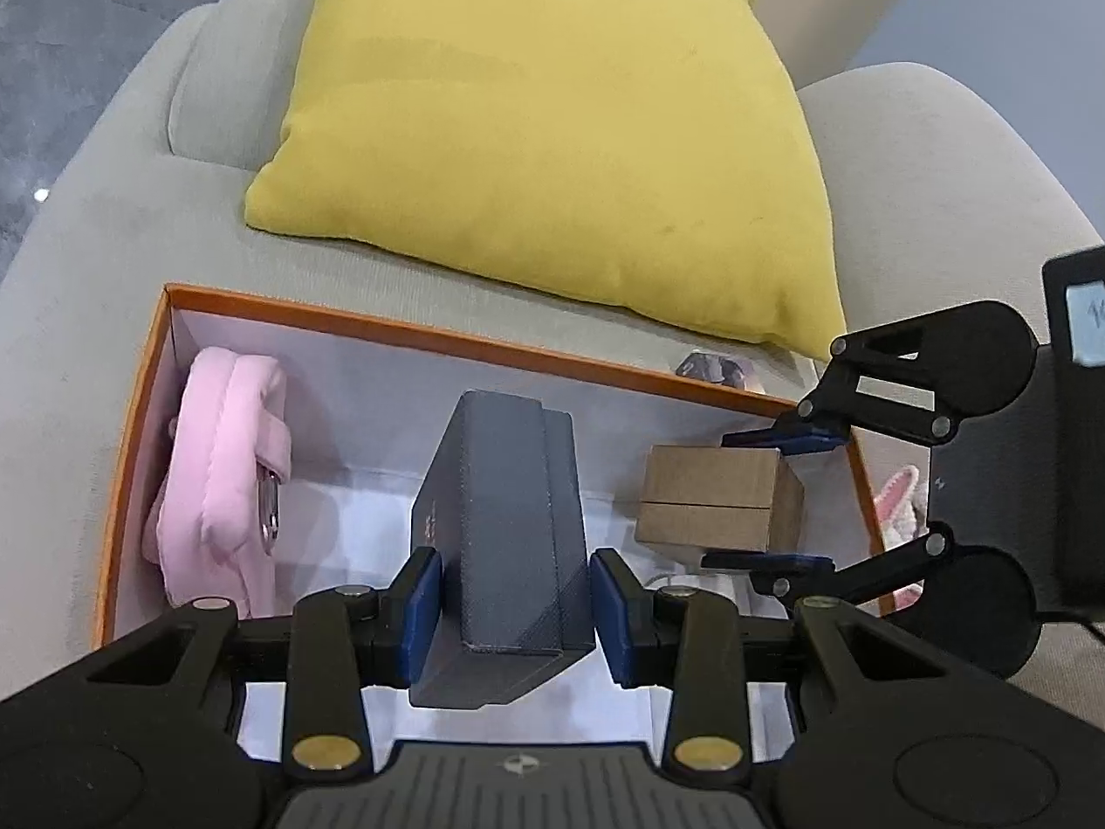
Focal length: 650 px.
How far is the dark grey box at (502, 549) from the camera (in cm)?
14.9
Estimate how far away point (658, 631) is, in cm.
10.2
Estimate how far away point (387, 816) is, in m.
0.051
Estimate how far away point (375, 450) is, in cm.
27.5
